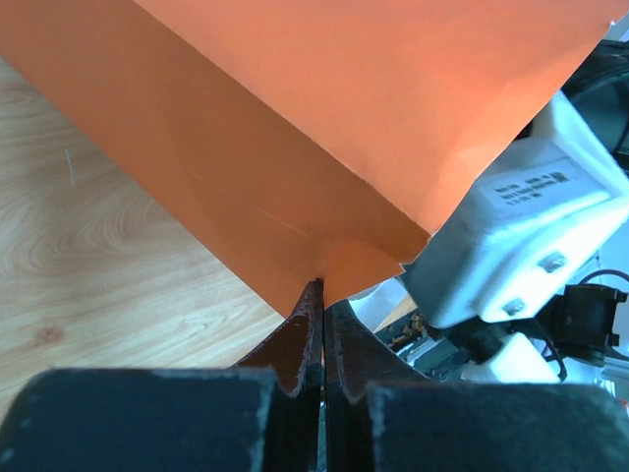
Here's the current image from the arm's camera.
the spot at pixel (137, 109) distance from lens - 15.1 centimeters
the spot at pixel (310, 285) to the spot at pixel (485, 148) straight line - 6.5 centimeters
viewer distance to the spot at pixel (11, 352) - 25.2 centimeters
the spot at pixel (310, 285) camera depth - 13.4 centimeters
depth to the spot at pixel (54, 206) - 26.3 centimeters
deeper of the spot at pixel (600, 80) and the spot at pixel (35, 319) - the spot at pixel (35, 319)
line length the spot at pixel (137, 109) to the spot at pixel (35, 319) - 17.8 centimeters
